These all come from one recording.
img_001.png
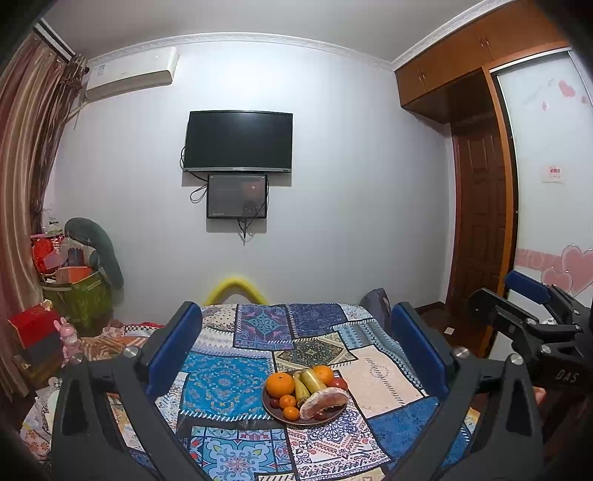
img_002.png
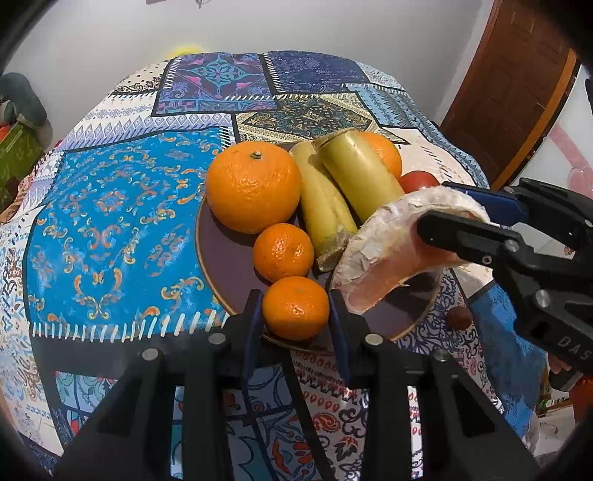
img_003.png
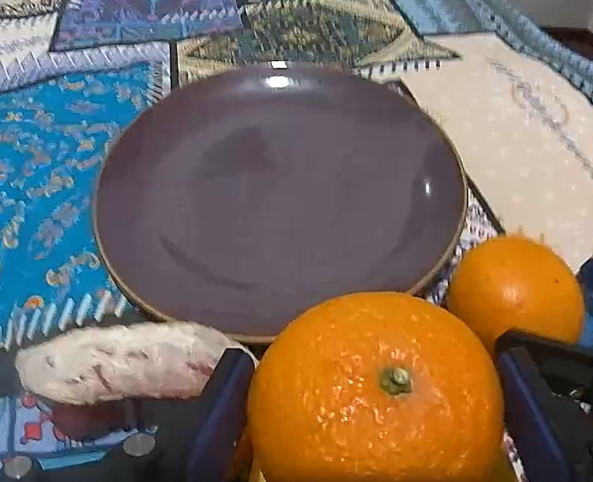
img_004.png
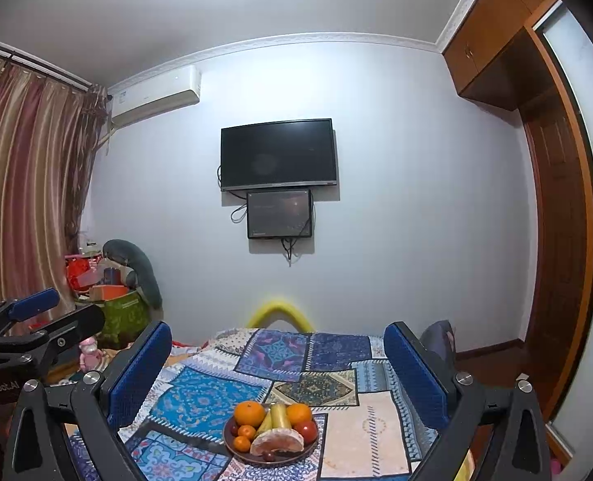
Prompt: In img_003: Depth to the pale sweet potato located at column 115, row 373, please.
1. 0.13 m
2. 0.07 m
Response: 1

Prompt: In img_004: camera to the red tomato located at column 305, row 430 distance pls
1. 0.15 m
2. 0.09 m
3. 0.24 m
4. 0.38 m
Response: 4

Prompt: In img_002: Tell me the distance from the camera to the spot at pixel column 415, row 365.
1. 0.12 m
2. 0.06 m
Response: 2

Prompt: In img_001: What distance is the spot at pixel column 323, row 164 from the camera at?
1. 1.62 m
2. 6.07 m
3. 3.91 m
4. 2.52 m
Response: 1

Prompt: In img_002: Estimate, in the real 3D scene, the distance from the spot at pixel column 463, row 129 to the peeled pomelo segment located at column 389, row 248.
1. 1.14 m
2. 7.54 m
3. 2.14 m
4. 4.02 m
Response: 3

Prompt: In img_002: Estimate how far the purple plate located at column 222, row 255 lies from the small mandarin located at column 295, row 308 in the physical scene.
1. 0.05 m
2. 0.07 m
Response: 2

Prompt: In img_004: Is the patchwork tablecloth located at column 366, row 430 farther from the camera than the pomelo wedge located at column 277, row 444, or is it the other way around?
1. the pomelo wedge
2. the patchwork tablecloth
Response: 2

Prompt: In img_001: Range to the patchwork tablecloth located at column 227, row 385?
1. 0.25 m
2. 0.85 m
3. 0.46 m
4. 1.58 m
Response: 3

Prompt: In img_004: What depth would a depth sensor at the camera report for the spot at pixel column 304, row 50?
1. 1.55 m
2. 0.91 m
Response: 1

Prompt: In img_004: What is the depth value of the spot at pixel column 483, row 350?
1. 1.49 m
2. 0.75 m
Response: 1

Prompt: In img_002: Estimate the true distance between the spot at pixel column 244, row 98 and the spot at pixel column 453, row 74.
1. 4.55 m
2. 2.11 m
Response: 2

